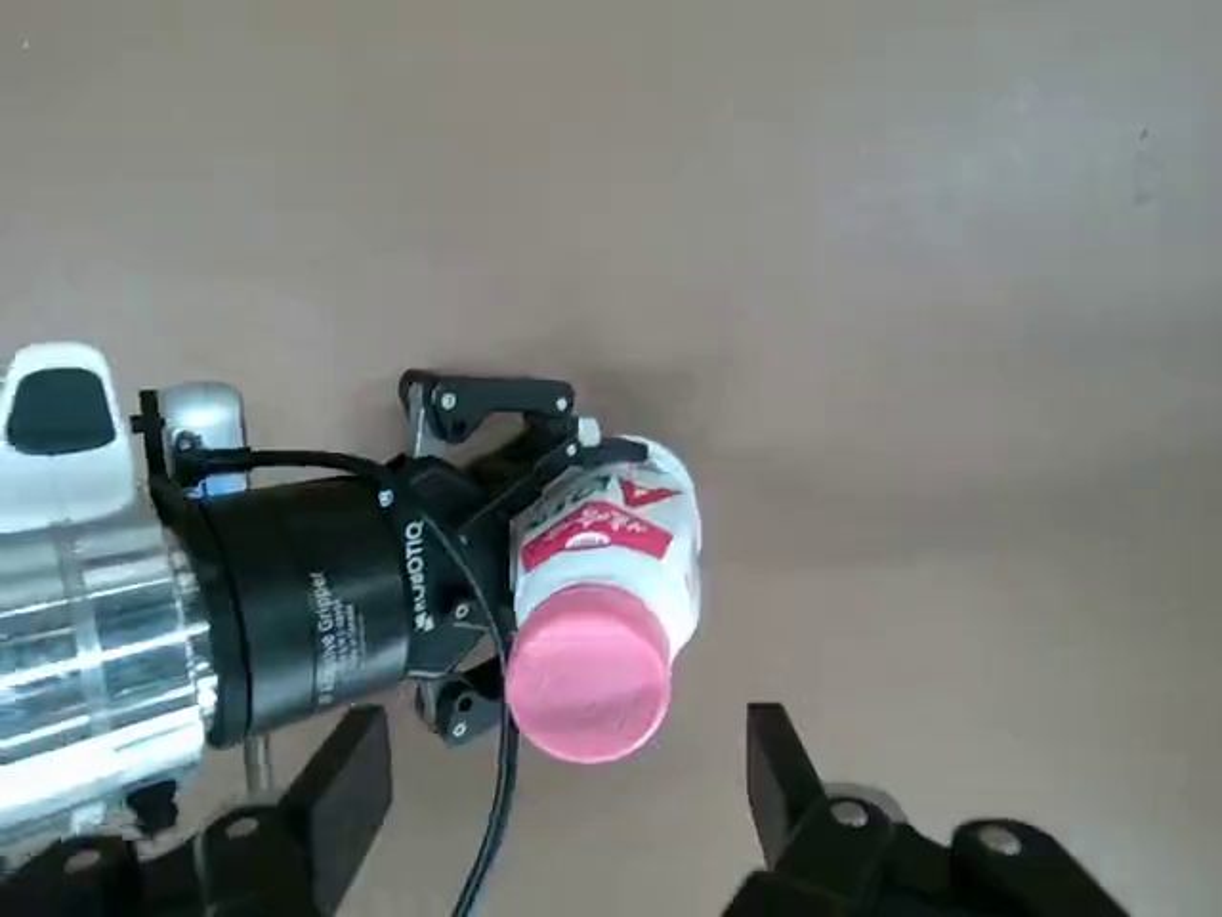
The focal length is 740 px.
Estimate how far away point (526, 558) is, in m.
0.228
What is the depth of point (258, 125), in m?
0.351
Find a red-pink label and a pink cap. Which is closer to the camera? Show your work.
Red-pink label: at (596, 524), depth ~ 22.5 cm
Pink cap: at (587, 682), depth ~ 17.7 cm
Comparison: 17.7 < 22.5
Closer to the camera: pink cap
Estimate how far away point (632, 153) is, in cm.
34.3
